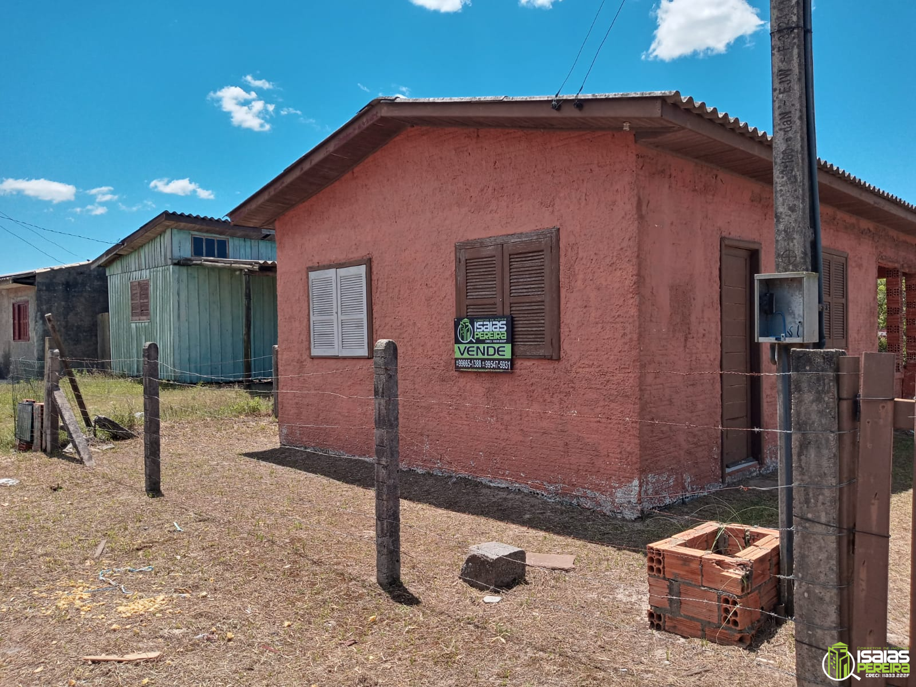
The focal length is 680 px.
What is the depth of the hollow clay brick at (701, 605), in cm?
372.9
